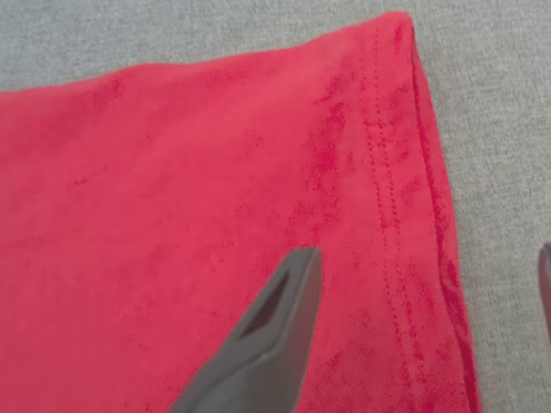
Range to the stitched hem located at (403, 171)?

17.4 cm.

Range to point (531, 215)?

16.2 cm.

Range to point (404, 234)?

16.6 cm.

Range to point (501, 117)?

18.0 cm.

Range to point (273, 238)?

18.1 cm.

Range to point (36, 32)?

25.2 cm.

